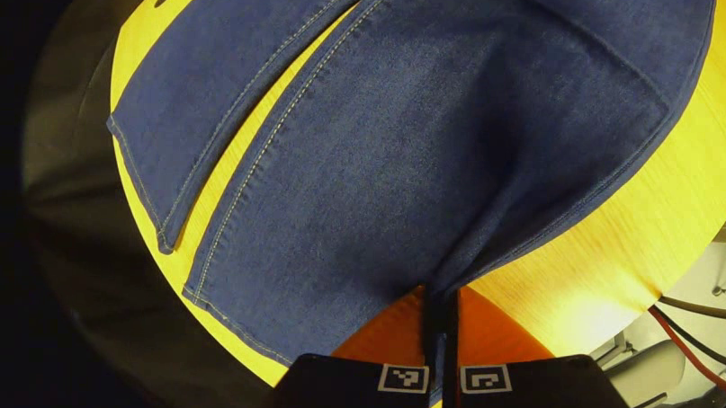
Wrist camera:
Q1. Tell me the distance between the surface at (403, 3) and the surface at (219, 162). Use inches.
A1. Approx. 6.0 in.

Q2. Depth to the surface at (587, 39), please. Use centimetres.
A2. Approx. 8.4 cm.

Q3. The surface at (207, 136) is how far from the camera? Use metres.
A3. Approx. 0.169 m.

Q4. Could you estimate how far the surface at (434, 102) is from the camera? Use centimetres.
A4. Approx. 11.6 cm.

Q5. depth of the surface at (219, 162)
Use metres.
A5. Approx. 0.170 m.

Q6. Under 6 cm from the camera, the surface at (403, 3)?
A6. No.

